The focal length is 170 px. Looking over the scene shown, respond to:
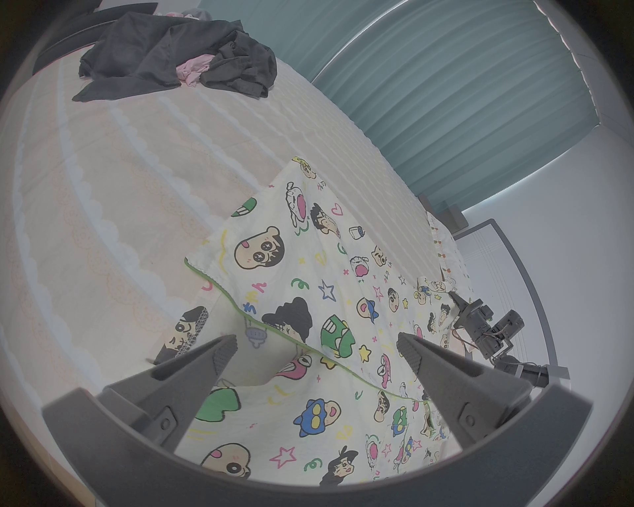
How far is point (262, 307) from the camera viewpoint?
0.461ft

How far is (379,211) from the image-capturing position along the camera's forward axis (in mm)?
432

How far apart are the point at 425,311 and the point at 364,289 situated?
0.749 feet

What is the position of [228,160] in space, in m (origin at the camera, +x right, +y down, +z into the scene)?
(-0.108, -0.116, 0.184)

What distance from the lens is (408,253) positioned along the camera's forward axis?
0.46 meters

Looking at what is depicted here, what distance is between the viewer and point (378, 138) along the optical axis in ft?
3.72

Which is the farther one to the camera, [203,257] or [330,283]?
[330,283]

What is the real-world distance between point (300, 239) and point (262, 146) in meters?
0.17

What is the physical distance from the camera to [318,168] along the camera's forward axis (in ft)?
1.02

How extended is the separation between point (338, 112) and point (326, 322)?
1.03m

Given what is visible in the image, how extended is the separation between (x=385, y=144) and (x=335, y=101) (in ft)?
1.67

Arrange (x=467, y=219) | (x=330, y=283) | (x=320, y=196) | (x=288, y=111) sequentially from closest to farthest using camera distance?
(x=330, y=283)
(x=320, y=196)
(x=288, y=111)
(x=467, y=219)

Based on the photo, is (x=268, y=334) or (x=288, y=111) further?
(x=288, y=111)

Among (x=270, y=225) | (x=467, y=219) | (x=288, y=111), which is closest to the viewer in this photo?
(x=270, y=225)

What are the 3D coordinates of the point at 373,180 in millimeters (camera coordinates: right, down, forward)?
(195, -245, 529)

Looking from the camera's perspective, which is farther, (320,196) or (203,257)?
(320,196)

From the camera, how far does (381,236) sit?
0.37 meters

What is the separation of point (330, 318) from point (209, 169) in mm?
216

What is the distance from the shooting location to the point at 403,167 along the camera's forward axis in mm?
1239

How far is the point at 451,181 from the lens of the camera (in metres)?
1.17

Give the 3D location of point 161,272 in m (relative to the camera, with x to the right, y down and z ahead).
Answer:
(-0.115, 0.014, 0.100)

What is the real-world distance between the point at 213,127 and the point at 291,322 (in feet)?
0.91

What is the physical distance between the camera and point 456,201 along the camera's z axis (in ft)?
4.20
